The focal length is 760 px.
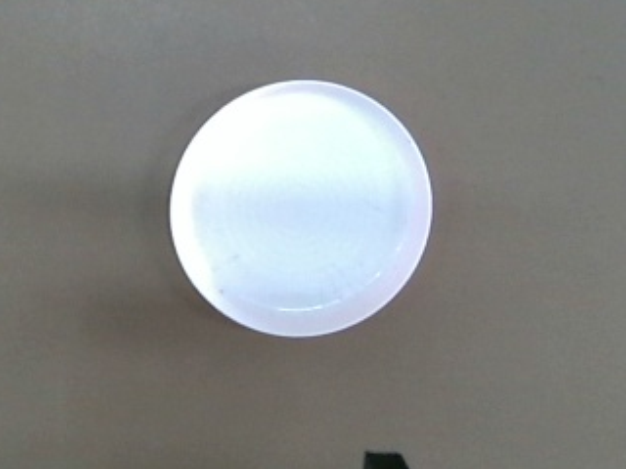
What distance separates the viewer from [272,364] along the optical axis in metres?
0.583

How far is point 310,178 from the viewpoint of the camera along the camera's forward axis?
547 mm

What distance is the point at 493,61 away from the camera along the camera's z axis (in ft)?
1.826

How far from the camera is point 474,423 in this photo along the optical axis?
61.8 cm

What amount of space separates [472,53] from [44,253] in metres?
0.340

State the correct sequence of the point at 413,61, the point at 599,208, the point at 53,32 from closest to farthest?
the point at 53,32 → the point at 413,61 → the point at 599,208

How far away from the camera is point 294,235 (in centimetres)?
55.4

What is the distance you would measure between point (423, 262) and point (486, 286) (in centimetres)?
5.2

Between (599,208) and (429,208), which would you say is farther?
(599,208)

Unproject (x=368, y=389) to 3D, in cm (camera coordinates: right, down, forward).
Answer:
(4.0, 11.9, 59.9)

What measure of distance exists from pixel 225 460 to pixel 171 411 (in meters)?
0.059

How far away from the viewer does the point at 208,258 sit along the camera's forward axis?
54.3 cm

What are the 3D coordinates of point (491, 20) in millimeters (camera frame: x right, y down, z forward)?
(124, -151, 549)

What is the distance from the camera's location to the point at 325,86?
523mm

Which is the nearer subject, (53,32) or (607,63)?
(53,32)

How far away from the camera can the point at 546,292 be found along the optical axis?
603 millimetres

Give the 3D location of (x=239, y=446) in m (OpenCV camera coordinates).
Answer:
(-0.058, 0.164, 0.594)

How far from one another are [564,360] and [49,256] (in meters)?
0.398

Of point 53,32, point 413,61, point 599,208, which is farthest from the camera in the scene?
point 599,208

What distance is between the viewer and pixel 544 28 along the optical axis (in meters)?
0.557

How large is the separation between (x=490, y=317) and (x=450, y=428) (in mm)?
93

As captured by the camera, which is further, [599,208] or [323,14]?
[599,208]

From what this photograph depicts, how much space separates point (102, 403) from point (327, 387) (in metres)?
0.173
